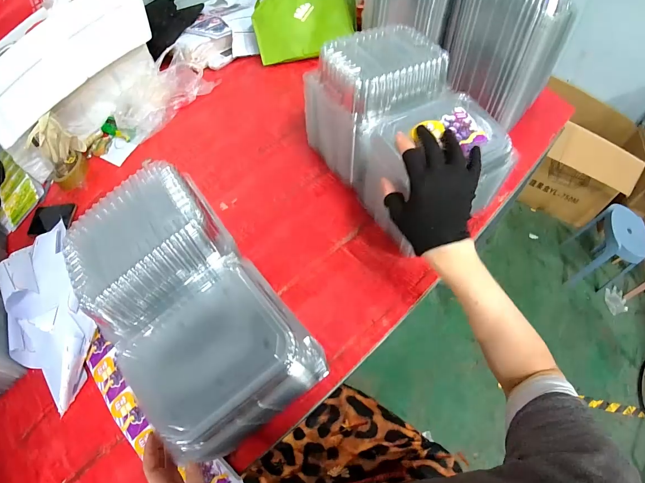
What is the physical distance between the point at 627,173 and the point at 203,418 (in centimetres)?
197.1

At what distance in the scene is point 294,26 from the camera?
774 mm

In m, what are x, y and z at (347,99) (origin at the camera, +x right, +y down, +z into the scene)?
(0.031, -0.203, 0.456)

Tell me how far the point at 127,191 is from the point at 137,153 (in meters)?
0.441

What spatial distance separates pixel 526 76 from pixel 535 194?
1.392 m

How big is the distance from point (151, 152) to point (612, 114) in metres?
2.164

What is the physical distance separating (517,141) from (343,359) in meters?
0.603

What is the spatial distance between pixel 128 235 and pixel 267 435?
309 mm

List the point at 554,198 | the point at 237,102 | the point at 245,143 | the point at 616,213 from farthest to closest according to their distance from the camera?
the point at 554,198 → the point at 616,213 → the point at 237,102 → the point at 245,143

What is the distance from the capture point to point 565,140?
125.8cm

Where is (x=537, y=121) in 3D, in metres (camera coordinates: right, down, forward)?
(0.527, -0.310, 0.692)

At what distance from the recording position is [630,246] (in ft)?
3.698

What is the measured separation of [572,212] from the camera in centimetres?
162.3

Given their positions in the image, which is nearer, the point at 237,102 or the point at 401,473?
the point at 401,473

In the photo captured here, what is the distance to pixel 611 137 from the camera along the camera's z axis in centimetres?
144.1

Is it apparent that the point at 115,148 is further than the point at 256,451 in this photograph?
Yes

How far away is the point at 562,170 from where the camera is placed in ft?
4.615

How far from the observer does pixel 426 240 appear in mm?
390

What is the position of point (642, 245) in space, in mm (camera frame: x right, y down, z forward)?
(1542, 5, 1111)

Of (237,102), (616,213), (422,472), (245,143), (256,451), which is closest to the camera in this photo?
(256,451)

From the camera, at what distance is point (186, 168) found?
669 millimetres

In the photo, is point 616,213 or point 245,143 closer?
point 245,143

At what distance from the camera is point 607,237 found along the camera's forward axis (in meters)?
1.199
